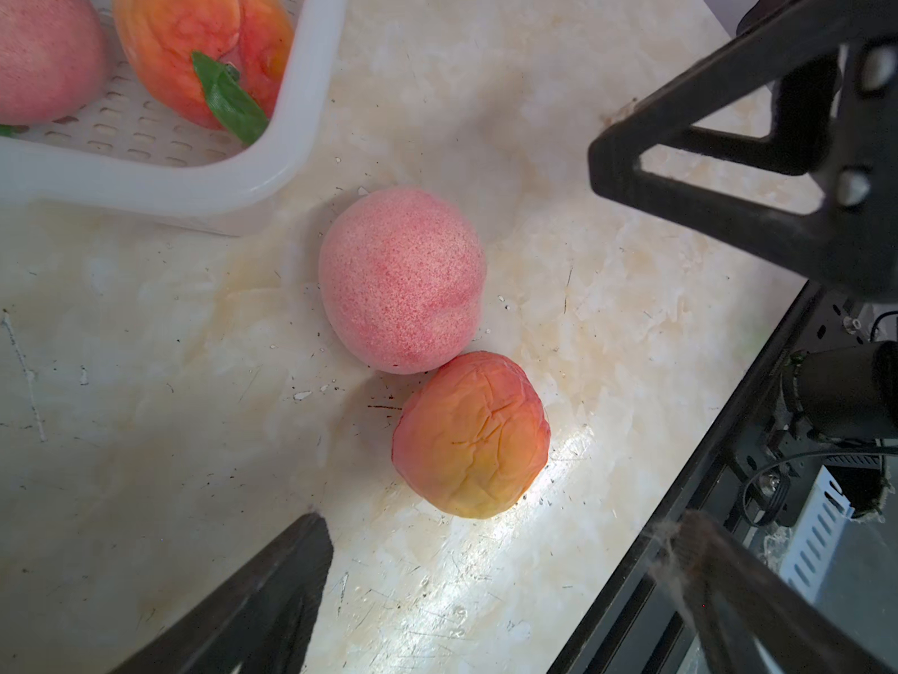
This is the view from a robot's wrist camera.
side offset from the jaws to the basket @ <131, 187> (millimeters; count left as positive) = 99
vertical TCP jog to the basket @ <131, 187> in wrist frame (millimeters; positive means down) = -73
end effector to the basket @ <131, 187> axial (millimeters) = 44
